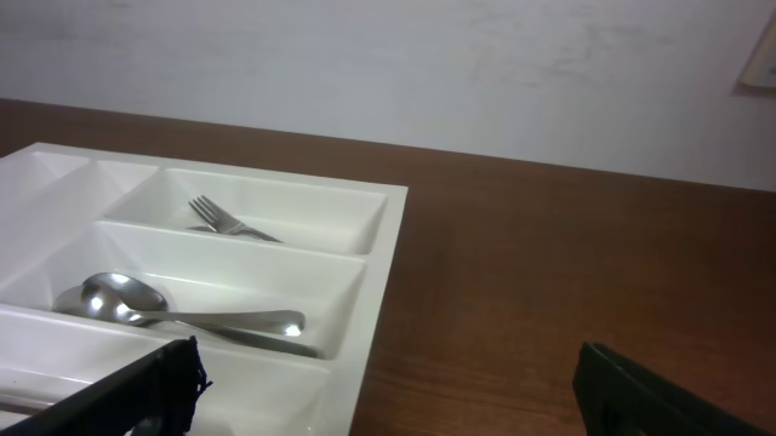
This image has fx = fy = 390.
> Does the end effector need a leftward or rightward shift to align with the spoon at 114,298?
Left
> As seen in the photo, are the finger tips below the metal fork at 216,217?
Yes
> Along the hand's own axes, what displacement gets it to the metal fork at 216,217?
18.6 centimetres left, 10.8 centimetres down and 31.7 centimetres forward
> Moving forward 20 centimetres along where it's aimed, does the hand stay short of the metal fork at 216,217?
Yes
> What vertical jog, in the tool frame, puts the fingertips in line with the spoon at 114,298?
11.4 centimetres down
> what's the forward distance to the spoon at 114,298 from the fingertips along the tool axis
17.7 centimetres
